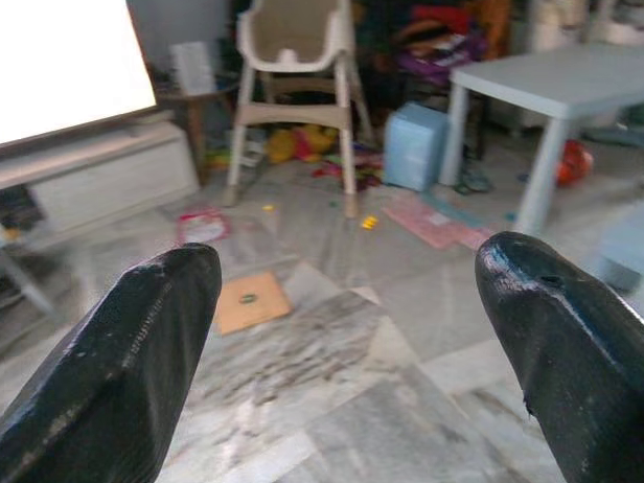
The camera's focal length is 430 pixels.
How far off is pixel (253, 442) from whoever took this picture, in mm? Answer in a sentence. The depth of pixel (253, 442) is 923 mm.
How far off is pixel (108, 325) from whoever took this picture, in mm? Answer in a sentence. The depth of pixel (108, 325) is 61 mm.
How far off is pixel (450, 420) from whoever took this picture, in mm? Answer in a sentence. The depth of pixel (450, 420) is 934 mm.
How far off is pixel (457, 109) from whoever took this picture, in mm? Answer in a sentence. The depth of pixel (457, 109) is 1570 mm.
How far off is pixel (274, 357) from whoever took this picture, in mm? Answer in a sentence. The depth of pixel (274, 357) is 1106 mm.
